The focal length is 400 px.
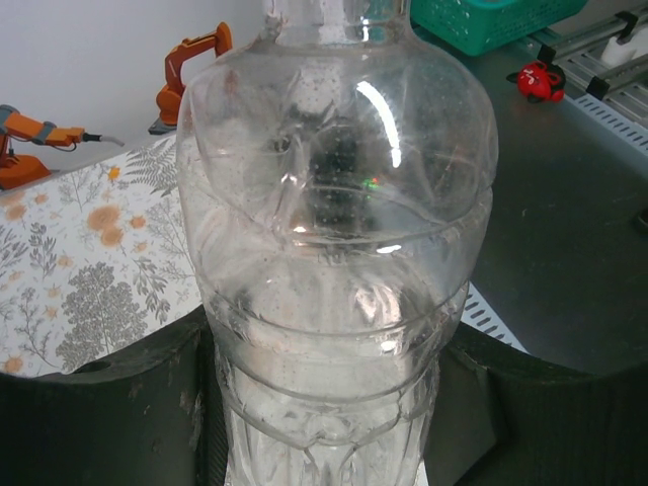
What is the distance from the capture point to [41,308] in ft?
1.603

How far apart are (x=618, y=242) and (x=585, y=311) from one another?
110mm

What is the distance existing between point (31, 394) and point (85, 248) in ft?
1.865

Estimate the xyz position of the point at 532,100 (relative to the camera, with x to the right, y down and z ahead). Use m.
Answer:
(0.337, -0.227, 0.624)

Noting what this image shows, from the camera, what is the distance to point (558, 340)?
421mm

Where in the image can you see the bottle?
(334, 253)

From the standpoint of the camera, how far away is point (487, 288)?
461 millimetres

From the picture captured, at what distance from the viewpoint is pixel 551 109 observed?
0.617 metres

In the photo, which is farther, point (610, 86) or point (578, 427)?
point (610, 86)

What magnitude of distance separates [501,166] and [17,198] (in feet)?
2.363

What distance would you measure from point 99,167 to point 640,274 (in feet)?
2.473

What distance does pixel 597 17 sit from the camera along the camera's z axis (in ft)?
2.505

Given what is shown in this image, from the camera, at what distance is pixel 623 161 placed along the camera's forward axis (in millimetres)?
547

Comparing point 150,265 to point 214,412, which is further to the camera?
point 150,265

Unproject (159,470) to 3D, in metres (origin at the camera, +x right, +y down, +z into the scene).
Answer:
(-0.031, 0.044, 0.076)

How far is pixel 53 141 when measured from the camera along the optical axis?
2.118 feet

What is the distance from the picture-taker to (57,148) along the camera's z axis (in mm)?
657

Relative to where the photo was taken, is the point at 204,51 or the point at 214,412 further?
the point at 204,51
